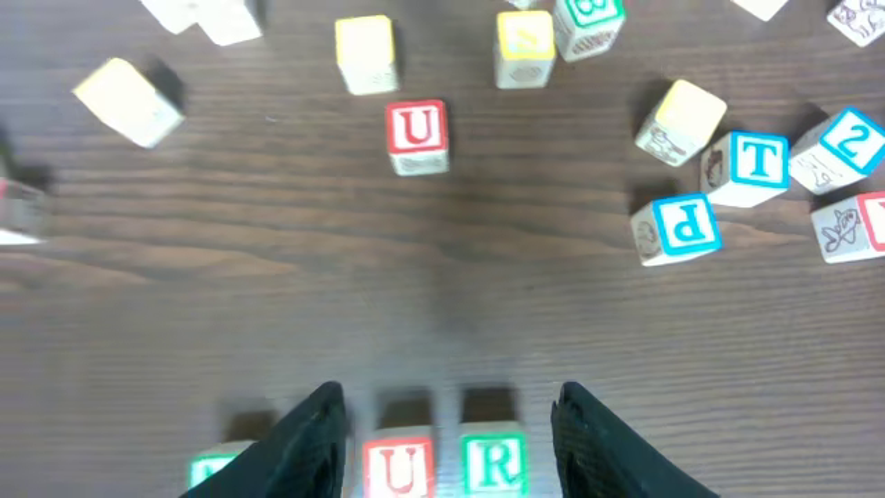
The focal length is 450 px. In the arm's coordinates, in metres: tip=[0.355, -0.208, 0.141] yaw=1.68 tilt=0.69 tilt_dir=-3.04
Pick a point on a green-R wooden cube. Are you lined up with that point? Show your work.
Green-R wooden cube: pixel (492, 441)
Where the gripper would land if it went straight down: (440, 378)
Offset right in the picture: about 0.024 m
Offset up in the picture: about -0.027 m
Picture right, in the arm's axes = (cos(yaw), sin(yaw)) = (cos(1.68), sin(1.68)) = (-0.109, 0.994)
Picture up, in the arm's axes = (-sin(yaw), cos(yaw)) = (-0.994, -0.109)
Move = offset right * picture right + offset up * picture up = 0.024 * (-0.109, 0.994) + (-0.027) * (-0.994, -0.109) = (0.024, 0.027) m
Goal = tip + move = (0.355, -0.208) + (0.024, 0.027) = (0.379, -0.181) m
Length of the move = sqrt(0.024^2 + 0.027^2) = 0.036 m
Lined up (within 0.02 m)? 0.036 >= 0.02, so no
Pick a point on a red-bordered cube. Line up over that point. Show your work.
Red-bordered cube: pixel (416, 118)
Where the gripper would land if it went straight down: (440, 378)
Offset right in the picture: about -0.015 m
Offset up in the picture: about 0.133 m
Picture right, in the arm's axes = (cos(yaw), sin(yaw)) = (cos(1.68), sin(1.68)) = (-0.109, 0.994)
Picture up, in the arm's axes = (-sin(yaw), cos(yaw)) = (-0.994, -0.109)
Move = offset right * picture right + offset up * picture up = -0.015 * (-0.109, 0.994) + 0.133 * (-0.994, -0.109) = (-0.131, -0.029) m
Goal = tip + move = (0.355, -0.208) + (-0.131, -0.029) = (0.224, -0.237) m
Length of the move = sqrt((-0.131)^2 + (-0.029)^2) = 0.134 m
Lined up to begin with (within 0.02 m)? 0.134 >= 0.02, so no
